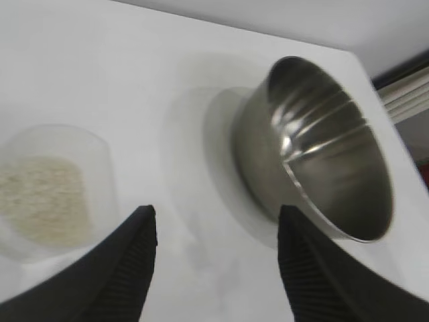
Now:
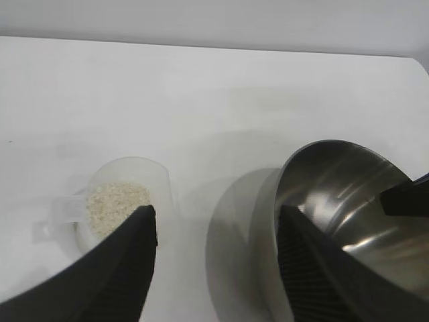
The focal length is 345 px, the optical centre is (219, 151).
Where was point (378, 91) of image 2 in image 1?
hidden
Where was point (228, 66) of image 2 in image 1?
[176, 35]
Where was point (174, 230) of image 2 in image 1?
[110, 216]
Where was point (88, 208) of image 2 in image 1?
[0, 188]
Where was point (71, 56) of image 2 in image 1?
out of view
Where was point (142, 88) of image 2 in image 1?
[74, 47]
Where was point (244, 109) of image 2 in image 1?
[192, 84]
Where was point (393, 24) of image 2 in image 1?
[340, 13]
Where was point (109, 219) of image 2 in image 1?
[28, 202]
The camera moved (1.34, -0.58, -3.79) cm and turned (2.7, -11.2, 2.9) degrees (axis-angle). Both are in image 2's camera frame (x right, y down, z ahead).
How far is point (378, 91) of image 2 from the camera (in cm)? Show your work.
Same point in image 1: hidden, so can't triangulate
Depth by eye ~ 61.9 cm
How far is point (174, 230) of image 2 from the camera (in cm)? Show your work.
Same point in image 1: (110, 216)
Lens distortion: small
Without the rotation = (110, 216) rotated by (-2.7, 11.2, -2.9) degrees = (184, 234)
Disparity in x = 184 - 174 = 10 px
Pixels from centre = 184 - 219 = -35 px
Depth = (focal length * move right - pixels from centre * move ahead) / disparity = (345 * 1.34 - (-35) * (-3.79)) / 10 = (462.3 - 132.65) / 10 = 329.65 / 10 = 33.0 cm
